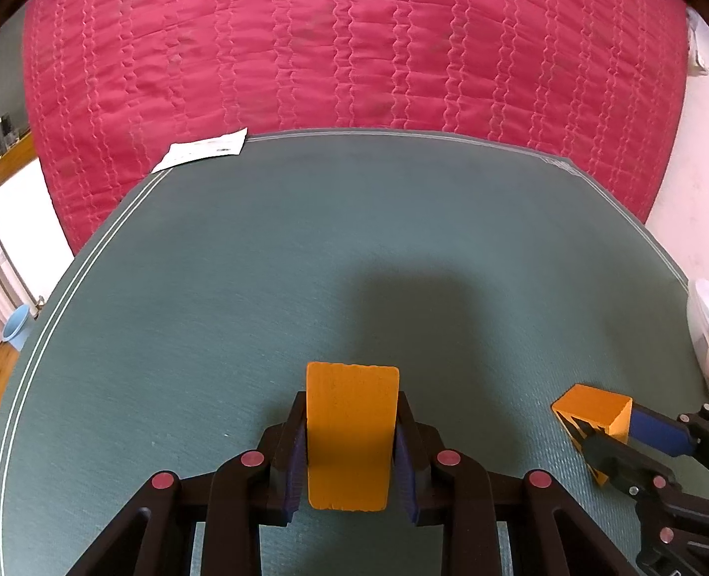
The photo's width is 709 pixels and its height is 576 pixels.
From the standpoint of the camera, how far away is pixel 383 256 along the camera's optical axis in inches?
8.70

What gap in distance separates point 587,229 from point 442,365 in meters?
0.29

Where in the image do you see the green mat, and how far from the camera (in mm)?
(302,249), 226 mm

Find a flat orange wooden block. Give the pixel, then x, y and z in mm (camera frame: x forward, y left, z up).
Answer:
(350, 435), at (93, 1, -48)

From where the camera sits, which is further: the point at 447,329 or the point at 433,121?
the point at 433,121

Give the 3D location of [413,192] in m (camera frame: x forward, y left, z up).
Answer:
(0.298, -0.060, 0.098)

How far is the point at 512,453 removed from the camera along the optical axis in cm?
11.7

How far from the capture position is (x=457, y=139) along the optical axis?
46.7 centimetres

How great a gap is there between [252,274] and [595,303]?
268mm

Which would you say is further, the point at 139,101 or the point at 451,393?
the point at 139,101

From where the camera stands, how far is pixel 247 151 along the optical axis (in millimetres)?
401

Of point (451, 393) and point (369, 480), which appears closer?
point (369, 480)

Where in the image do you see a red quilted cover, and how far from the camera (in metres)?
[352, 60], 0.423 metres

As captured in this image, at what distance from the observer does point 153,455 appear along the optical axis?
0.11 meters

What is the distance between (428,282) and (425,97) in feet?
1.48

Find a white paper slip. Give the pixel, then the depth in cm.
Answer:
(202, 149), 41.0 cm

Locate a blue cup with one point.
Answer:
(16, 326)

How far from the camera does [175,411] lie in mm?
129

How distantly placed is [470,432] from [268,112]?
550 mm

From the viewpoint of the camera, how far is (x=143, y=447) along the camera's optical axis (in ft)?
0.37

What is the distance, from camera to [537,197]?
32.3cm

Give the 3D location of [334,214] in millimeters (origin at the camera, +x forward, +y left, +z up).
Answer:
(262, 17, 64)
